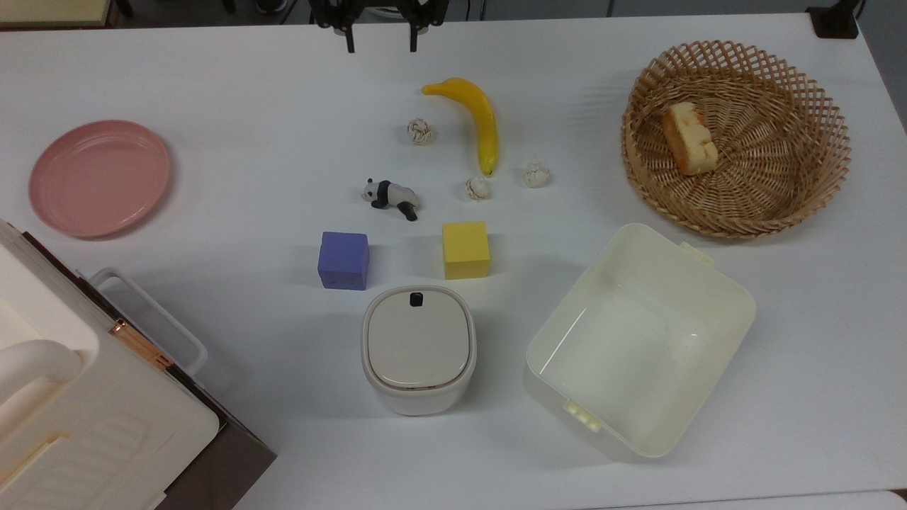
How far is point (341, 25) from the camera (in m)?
0.643
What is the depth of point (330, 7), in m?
0.640
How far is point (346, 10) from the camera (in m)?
0.623
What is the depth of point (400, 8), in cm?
61.9
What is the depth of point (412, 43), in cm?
68.0
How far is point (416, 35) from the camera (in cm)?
66.7
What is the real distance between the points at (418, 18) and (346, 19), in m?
0.072
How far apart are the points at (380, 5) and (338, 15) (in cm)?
4.9
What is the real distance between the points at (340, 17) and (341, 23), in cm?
0.6
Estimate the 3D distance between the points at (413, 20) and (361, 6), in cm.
5.8
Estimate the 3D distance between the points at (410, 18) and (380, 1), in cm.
3.8
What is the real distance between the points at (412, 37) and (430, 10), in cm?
3.6
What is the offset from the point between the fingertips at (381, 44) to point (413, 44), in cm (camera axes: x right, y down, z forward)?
3.6, 0.4, -1.3
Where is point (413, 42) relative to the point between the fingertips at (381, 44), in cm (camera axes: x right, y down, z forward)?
3.6, 0.3, -1.6
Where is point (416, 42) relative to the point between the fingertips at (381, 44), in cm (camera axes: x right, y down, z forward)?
3.9, 0.1, -1.0
